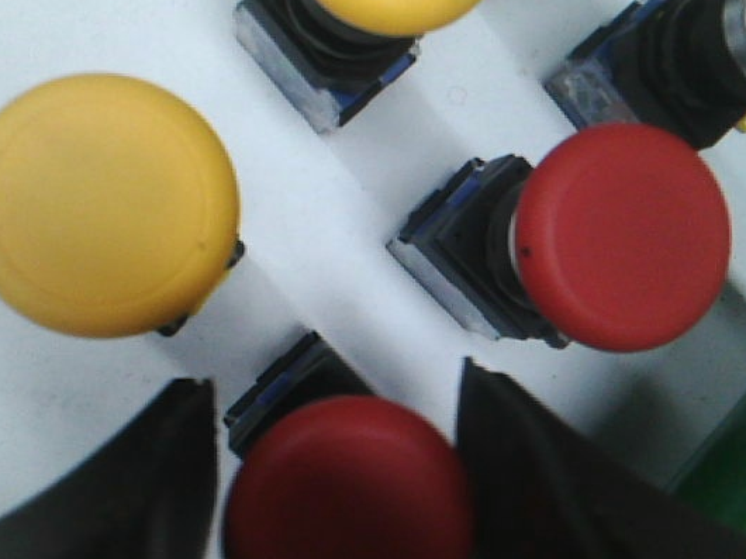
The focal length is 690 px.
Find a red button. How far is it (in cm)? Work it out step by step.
Position in the image: (621, 235)
Edges: (622, 124), (622, 349)
Size in the image = 349 - 124 = 225 px
Real size ≈ 3.7 cm
Depth = focal length × real size / size in the image = 690 × 3.7 / 225 = 11.3 cm
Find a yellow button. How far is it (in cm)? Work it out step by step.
Position in the image: (102, 193)
Edges: (100, 75), (100, 335)
Size in the image = 335 - 75 = 260 px
Real size ≈ 3.7 cm
Depth = focal length × real size / size in the image = 690 × 3.7 / 260 = 9.8 cm
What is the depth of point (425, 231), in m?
0.158
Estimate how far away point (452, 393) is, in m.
0.187
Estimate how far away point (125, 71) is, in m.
0.173
